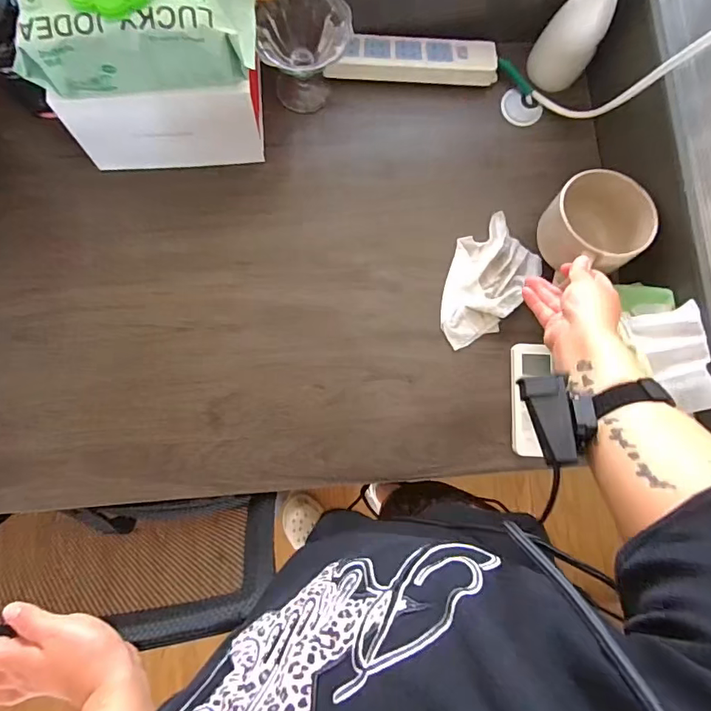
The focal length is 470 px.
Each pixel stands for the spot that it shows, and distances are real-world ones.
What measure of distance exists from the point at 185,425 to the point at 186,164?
0.33m

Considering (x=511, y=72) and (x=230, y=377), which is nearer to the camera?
(x=230, y=377)

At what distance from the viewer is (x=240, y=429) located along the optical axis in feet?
1.86

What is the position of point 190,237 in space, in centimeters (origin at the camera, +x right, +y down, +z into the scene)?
(-21.5, -15.3, 59.9)

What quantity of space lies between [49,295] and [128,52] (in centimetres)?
31.2

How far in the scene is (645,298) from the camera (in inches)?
21.75

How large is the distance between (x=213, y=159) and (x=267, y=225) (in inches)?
4.12

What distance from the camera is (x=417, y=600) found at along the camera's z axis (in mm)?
233

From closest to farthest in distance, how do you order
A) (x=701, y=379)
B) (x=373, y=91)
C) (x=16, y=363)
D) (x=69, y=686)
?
(x=69, y=686)
(x=701, y=379)
(x=16, y=363)
(x=373, y=91)

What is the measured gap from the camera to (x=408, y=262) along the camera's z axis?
0.61m

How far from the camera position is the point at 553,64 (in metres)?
0.59

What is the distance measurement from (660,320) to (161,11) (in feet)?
1.92

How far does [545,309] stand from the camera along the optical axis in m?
0.53

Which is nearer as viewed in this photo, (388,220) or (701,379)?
(701,379)

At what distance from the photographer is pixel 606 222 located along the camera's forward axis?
1.899 feet

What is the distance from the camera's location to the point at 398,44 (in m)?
0.61

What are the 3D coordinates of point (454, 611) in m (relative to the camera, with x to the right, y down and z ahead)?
(0.045, 0.115, 0.219)

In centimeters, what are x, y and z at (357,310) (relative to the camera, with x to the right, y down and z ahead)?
(0.2, -5.8, 59.5)

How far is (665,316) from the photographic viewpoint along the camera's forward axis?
0.52 meters

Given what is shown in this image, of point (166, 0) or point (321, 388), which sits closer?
point (166, 0)

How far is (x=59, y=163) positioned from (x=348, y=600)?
2.104ft

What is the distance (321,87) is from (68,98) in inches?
12.20

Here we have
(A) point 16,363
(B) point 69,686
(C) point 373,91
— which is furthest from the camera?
(C) point 373,91
